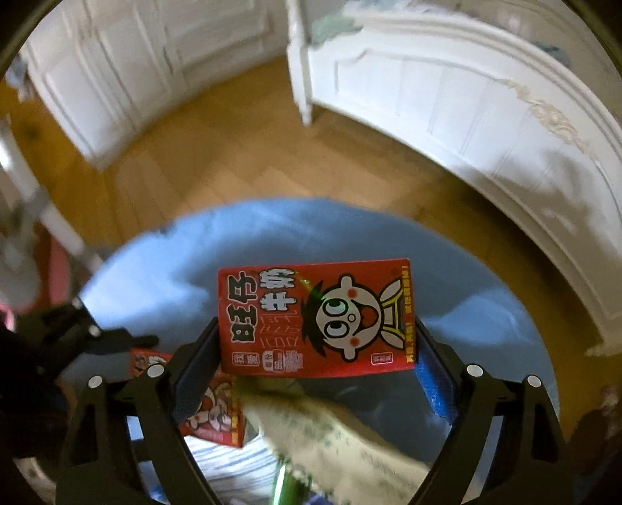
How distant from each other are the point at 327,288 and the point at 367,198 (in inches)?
32.40

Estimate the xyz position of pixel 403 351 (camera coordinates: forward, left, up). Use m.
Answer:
(0.097, -0.040, -0.041)

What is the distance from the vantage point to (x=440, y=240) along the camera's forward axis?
0.588 ft

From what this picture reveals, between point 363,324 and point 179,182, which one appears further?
point 179,182

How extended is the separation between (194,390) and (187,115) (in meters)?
1.770

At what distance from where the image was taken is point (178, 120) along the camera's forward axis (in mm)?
1242

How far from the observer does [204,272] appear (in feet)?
0.591

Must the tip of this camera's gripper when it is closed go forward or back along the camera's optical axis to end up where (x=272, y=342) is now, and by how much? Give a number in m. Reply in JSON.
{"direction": "back", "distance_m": 0.027}

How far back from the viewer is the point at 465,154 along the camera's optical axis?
2.030ft

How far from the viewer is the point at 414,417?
130 mm

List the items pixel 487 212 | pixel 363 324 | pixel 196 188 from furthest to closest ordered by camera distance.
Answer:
pixel 196 188 > pixel 487 212 > pixel 363 324

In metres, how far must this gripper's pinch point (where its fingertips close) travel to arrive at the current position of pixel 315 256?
0.063

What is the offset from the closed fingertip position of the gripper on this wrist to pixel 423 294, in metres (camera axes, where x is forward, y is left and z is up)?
(0.032, -0.079, 0.011)

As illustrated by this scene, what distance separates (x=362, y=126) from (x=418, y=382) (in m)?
1.174

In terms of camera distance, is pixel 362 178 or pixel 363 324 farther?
pixel 362 178

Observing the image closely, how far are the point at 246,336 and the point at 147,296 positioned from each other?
0.138 m

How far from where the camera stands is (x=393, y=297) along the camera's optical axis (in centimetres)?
10.5

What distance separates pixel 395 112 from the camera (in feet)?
2.281

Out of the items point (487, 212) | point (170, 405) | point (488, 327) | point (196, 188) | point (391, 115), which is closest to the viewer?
point (170, 405)

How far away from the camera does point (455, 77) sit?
42.6cm

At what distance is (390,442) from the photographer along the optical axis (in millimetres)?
125

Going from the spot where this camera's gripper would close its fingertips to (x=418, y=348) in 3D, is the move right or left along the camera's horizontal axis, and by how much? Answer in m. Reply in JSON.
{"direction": "right", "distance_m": 0.048}

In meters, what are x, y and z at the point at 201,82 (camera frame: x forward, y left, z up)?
(1.321, 0.858, 1.357)

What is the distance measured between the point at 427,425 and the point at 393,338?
9.8 centimetres

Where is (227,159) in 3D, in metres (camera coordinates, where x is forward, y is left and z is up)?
(1.013, 0.405, 0.473)

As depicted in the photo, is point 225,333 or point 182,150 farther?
point 182,150

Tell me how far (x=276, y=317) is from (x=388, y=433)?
118 mm
